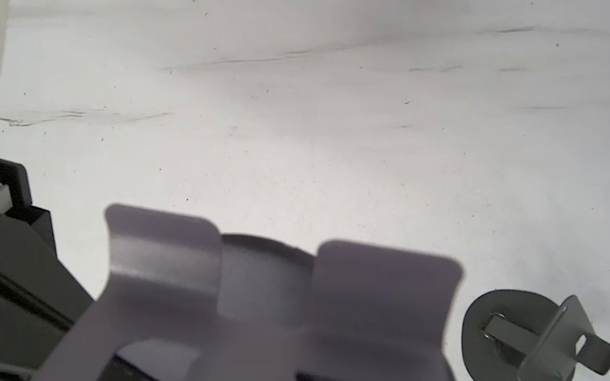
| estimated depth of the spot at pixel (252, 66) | 454 mm |
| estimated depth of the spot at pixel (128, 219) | 78 mm |
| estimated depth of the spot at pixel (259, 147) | 435 mm |
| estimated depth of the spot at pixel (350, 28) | 455 mm |
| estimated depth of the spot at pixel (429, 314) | 77 mm |
